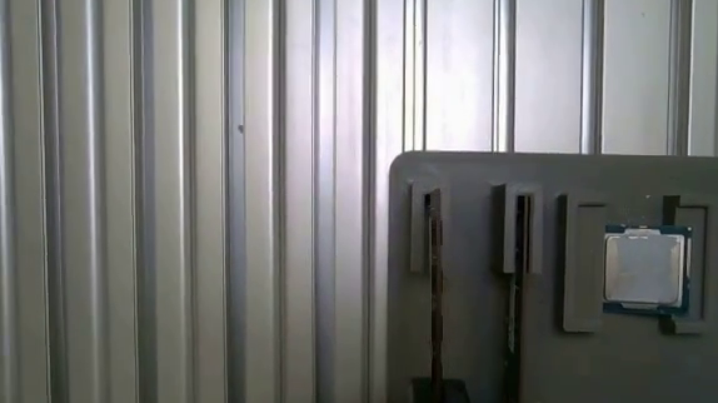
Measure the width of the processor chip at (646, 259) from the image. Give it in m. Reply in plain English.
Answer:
To grasp the processor chip at (646, 259), the gripper must open about 0.033 metres.
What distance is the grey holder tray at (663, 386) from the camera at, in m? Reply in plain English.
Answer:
Measured from the camera, the grey holder tray at (663, 386) is 0.213 metres away.
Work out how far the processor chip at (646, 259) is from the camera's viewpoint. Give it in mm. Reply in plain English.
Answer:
From where the picture was taken, the processor chip at (646, 259) is about 201 millimetres away.
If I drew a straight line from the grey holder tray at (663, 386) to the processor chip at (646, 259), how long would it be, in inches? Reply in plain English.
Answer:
The real-world distance between the grey holder tray at (663, 386) and the processor chip at (646, 259) is approximately 2.3 inches.
